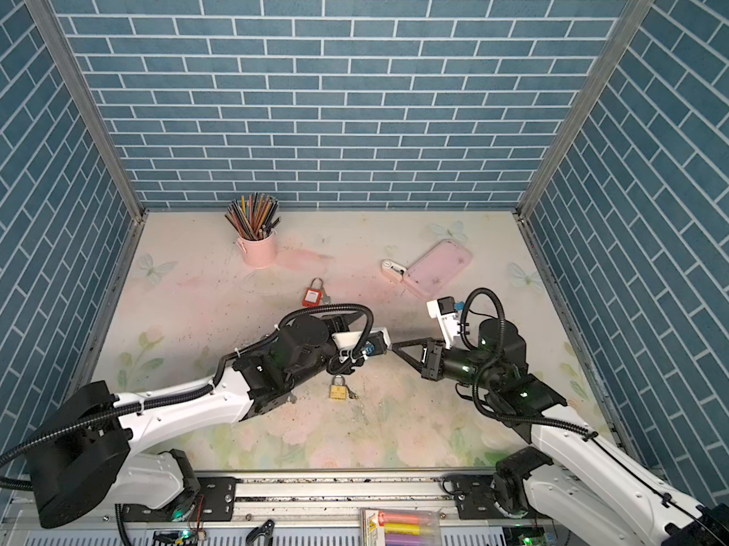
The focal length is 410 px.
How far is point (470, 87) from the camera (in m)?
0.97
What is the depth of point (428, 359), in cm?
72.6
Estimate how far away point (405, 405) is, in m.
0.87
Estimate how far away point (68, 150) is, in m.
0.94
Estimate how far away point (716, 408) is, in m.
0.68
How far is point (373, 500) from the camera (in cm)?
76.6
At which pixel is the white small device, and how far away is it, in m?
(386, 264), 1.080 m
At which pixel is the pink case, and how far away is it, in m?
(445, 259), 1.102 m
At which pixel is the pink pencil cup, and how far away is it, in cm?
(258, 253), 104.3 cm
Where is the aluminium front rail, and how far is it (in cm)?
(253, 501), 76.4 cm
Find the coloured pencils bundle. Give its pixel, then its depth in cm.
(254, 216), 105.4 cm
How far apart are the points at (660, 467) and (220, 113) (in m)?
1.21
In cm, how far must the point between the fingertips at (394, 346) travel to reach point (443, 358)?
10.3
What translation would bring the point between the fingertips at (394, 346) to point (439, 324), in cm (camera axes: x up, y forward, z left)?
5.3, -5.5, -7.1
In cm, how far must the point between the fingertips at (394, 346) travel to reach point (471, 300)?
17.5
